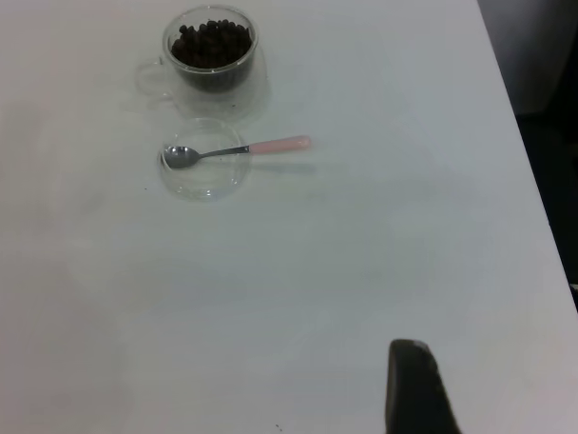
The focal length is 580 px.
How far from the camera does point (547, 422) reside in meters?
0.44

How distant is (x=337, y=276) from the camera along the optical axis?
0.50 metres

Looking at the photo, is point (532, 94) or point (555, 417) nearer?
point (555, 417)

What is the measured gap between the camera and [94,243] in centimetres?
51.8

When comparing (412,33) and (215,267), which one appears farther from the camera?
(412,33)

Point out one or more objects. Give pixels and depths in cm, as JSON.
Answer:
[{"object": "cup", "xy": [213, 60], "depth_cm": 54.2}]

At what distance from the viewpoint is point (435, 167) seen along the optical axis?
1.805 ft

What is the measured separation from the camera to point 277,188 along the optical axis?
542 mm

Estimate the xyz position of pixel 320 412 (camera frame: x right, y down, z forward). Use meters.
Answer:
(0.024, 0.150, 0.443)

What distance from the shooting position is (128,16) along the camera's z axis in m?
0.66

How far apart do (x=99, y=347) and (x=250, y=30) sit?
0.32 m

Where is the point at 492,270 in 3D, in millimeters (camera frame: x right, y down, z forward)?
(174, 46, 497)

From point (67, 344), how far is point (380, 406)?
256mm

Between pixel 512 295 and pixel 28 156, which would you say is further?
pixel 28 156

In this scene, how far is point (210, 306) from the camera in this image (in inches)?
19.17

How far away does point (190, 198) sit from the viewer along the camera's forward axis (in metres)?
0.54

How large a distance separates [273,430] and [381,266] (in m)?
0.16

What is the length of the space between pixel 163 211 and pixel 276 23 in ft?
0.85
